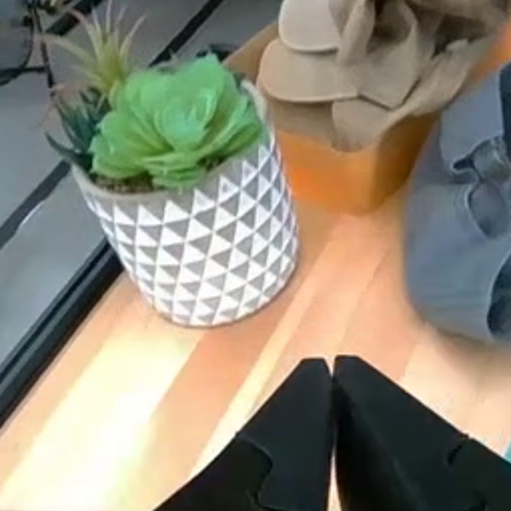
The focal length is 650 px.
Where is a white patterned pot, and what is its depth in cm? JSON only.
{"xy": [191, 241], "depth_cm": 40.2}
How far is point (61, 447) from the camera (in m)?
0.431
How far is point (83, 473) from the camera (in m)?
0.413
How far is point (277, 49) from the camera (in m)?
0.578
